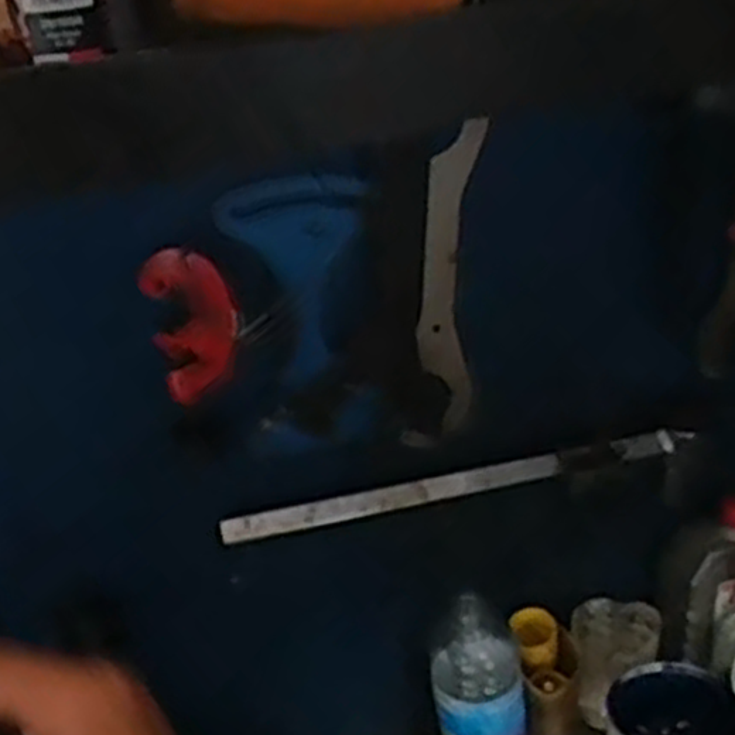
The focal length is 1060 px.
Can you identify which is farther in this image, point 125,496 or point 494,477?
point 494,477

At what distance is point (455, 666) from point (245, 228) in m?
0.379

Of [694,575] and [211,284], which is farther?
[694,575]

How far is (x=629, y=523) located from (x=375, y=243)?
340 mm

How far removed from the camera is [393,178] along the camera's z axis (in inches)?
26.61

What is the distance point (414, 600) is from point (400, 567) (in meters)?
0.035

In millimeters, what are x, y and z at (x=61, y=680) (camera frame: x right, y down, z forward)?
(-105, 107, 363)

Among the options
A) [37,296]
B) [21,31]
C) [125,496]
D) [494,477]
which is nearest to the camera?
[21,31]

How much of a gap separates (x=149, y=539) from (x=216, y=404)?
11.4cm

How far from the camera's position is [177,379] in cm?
69.5

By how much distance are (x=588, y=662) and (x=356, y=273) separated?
404mm

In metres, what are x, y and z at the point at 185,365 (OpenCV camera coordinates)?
(-0.118, -0.001, 0.691)

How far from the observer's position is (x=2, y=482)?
0.699 meters

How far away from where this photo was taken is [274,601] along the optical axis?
80.2 centimetres

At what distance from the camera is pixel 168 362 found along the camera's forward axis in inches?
27.09

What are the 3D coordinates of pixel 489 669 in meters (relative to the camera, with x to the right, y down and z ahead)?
(0.093, 0.230, 0.816)

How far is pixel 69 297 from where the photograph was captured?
65.7cm

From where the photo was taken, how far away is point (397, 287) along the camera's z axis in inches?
29.39

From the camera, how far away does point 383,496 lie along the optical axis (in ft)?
2.564

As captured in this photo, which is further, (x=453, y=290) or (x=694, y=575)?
(x=694, y=575)

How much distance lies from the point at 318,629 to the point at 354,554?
7.1 centimetres

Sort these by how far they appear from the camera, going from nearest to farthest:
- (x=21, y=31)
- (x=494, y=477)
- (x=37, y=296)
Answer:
(x=21, y=31) < (x=37, y=296) < (x=494, y=477)

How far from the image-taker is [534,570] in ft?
2.843
